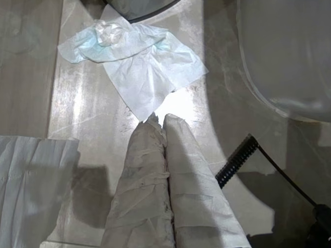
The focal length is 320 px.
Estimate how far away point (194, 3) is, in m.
0.619
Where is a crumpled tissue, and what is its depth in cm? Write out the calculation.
Position in the image: (134, 66)
Endpoints: (93, 25), (174, 91)
Span in the image = sqrt((174 - 93)**2 + (91 - 25)**2) = 104 px
Physical span ~ 19.7 cm
Depth = focal length * physical span / span in the image = 320 * 19.7 / 104 = 60.6 cm
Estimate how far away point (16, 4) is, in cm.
41.4
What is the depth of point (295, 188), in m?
0.606
